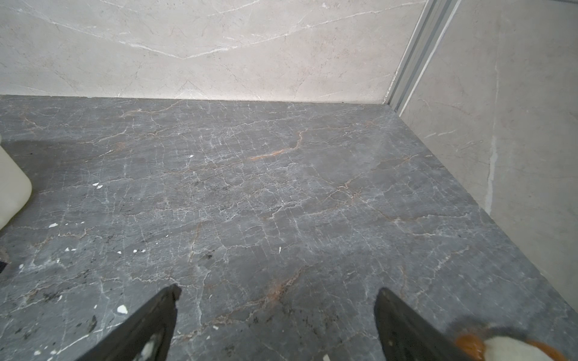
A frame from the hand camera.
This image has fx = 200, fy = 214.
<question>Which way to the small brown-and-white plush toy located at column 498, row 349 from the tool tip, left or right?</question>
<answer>right</answer>
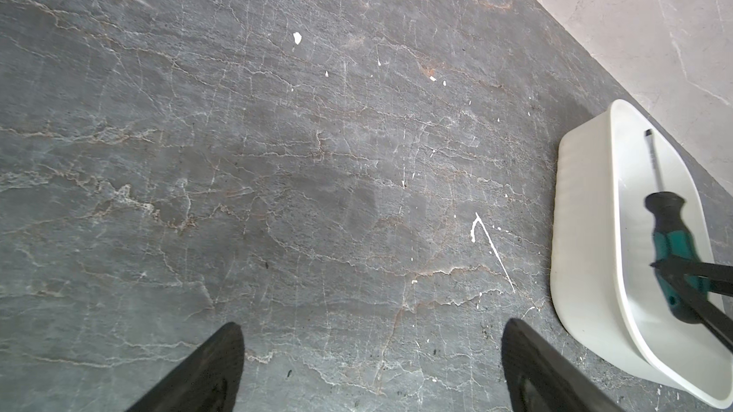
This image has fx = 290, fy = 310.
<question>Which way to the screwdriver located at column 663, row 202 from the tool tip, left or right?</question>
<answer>right</answer>
